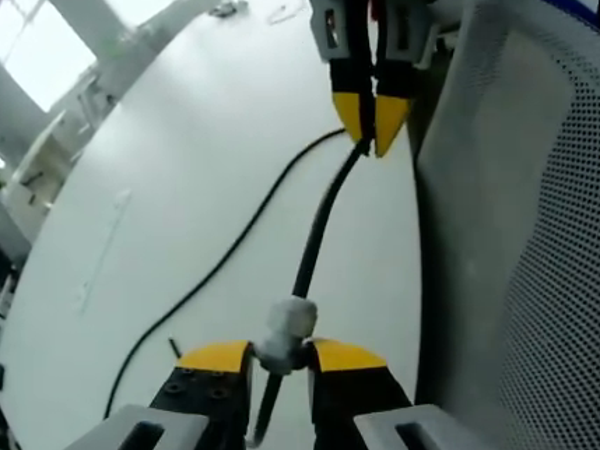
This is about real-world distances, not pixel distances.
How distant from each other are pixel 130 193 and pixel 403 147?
1.838ft

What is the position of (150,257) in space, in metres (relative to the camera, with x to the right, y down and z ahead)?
(-0.244, 0.057, 0.441)

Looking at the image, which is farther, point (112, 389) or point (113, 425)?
point (112, 389)

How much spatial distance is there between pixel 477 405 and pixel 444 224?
18.6cm

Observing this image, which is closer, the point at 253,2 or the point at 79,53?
the point at 253,2

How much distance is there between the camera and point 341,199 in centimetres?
35.9

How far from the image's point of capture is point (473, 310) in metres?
0.231

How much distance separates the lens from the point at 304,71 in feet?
1.831

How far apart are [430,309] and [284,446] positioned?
0.197 m

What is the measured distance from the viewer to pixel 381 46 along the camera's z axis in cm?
14.7

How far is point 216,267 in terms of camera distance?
14.76 inches

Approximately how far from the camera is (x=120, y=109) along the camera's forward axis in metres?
1.036

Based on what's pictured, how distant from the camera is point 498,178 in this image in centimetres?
19.7

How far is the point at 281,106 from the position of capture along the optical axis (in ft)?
1.692

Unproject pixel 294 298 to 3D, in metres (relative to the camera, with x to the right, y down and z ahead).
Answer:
(-0.002, 0.031, 0.124)

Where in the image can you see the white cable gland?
(286, 323)

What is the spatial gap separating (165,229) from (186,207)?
0.174 feet

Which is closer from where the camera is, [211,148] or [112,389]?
[112,389]
